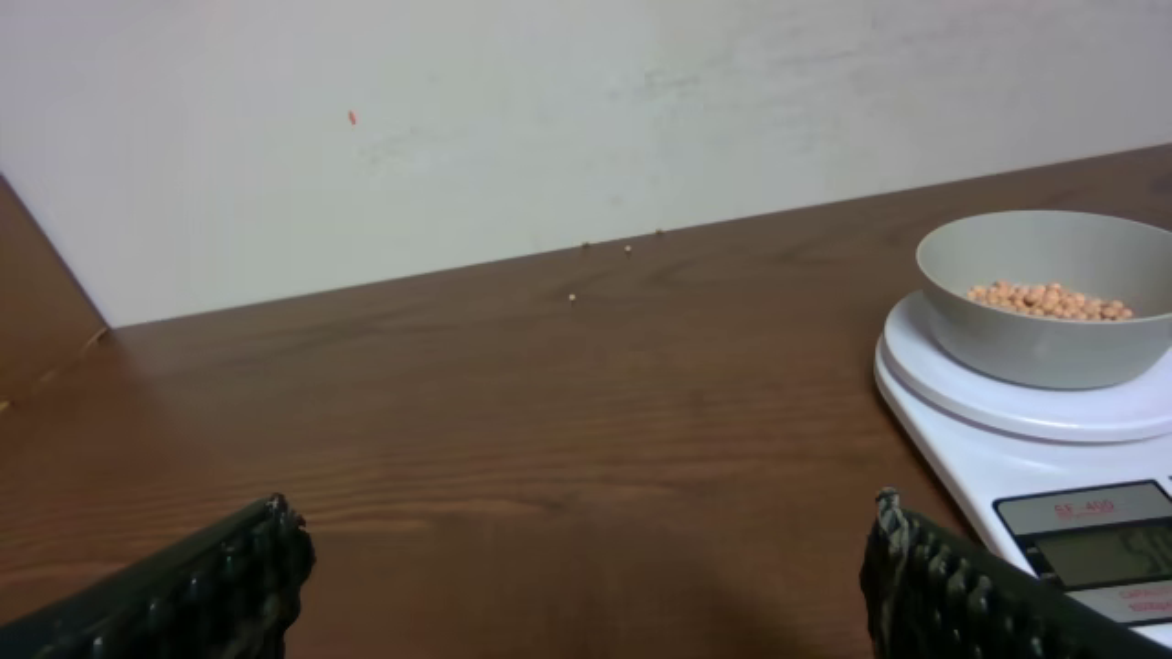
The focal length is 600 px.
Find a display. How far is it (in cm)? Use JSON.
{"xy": [1096, 557], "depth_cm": 22.5}
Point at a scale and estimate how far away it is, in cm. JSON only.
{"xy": [1048, 458], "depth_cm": 26.1}
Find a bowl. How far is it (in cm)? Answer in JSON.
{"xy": [1096, 253], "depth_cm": 31.5}
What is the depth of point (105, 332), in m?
0.650
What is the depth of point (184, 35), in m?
0.517
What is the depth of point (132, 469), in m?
0.417
